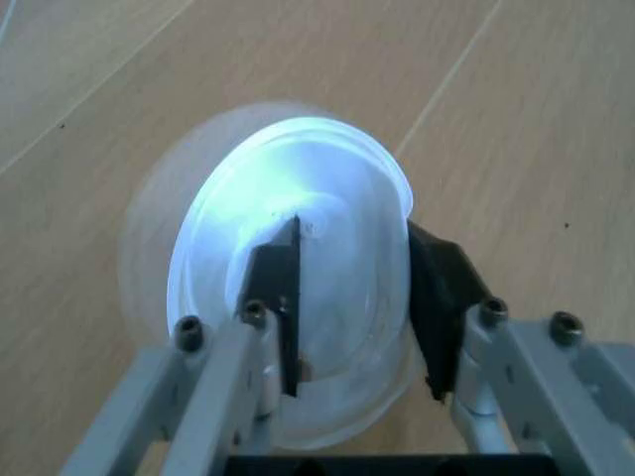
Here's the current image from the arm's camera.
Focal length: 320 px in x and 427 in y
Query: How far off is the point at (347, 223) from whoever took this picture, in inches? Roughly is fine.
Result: about 6in
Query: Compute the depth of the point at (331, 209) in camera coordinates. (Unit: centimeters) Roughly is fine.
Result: about 15cm
